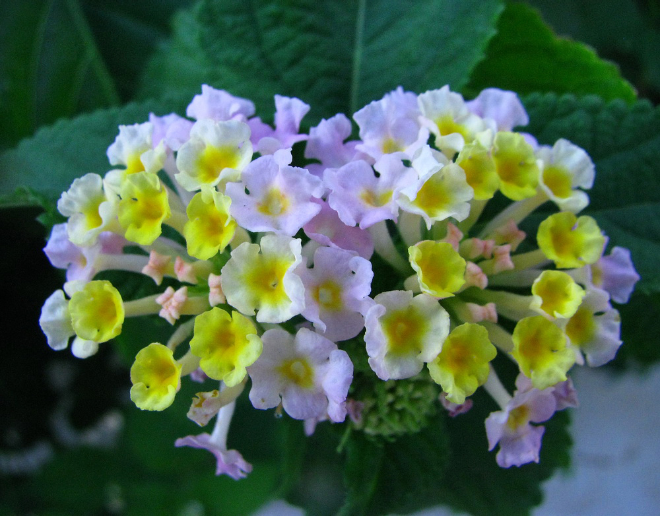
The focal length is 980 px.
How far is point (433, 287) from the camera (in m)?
0.08
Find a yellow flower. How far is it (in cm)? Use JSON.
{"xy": [265, 279], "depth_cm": 7.9}
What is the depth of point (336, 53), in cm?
10.9
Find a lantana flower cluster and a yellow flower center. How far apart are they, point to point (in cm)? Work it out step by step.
Lantana flower cluster: pixel (344, 265), depth ≈ 7.9 cm
Yellow flower center: pixel (269, 278), depth ≈ 7.9 cm
Offset across the image ≈ 0.6 cm
Depth offset = 7.9 - 7.9 = 0.0 cm
Straight-line distance = √(offset across the image² + depth offset²) = √(0.6² + 0.0²) = 0.6 cm
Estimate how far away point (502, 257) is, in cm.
8.5
